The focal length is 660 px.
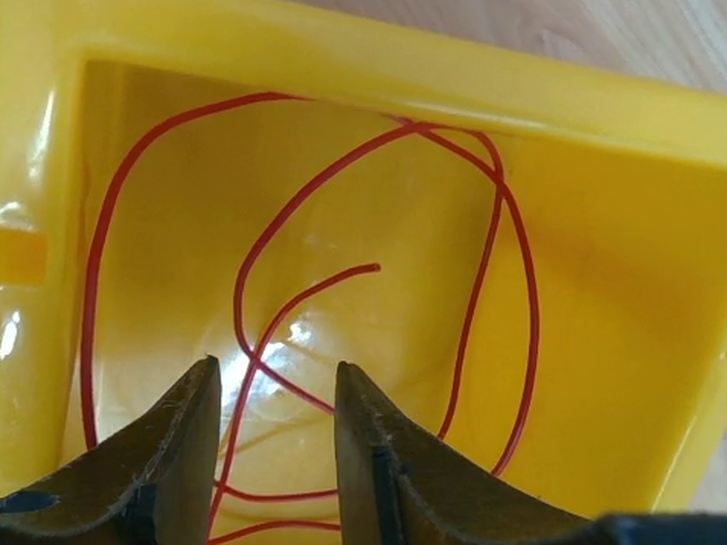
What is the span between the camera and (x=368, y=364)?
7.20 inches

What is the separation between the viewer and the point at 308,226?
166 mm

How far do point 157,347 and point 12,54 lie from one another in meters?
0.104

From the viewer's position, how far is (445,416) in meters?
0.191

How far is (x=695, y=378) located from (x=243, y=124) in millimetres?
106

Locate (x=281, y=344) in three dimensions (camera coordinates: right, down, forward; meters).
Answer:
(-0.022, 0.019, 0.174)

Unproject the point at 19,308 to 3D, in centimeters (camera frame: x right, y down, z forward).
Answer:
(-4.4, 0.5, 8.0)

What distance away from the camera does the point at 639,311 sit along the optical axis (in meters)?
0.128

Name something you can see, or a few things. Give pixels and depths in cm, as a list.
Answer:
- yellow bin (386, 73): 8.5 cm

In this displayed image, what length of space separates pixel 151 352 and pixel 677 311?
0.384 feet

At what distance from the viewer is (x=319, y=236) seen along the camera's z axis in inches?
6.61

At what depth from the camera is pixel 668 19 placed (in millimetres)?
180

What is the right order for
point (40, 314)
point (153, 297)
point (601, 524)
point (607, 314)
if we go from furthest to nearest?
point (153, 297)
point (607, 314)
point (40, 314)
point (601, 524)

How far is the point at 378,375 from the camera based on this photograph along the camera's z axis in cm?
18.5

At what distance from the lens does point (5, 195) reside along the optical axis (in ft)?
0.246

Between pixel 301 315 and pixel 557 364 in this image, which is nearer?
pixel 557 364

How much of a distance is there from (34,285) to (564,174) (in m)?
0.117

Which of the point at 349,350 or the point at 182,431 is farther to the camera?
the point at 349,350
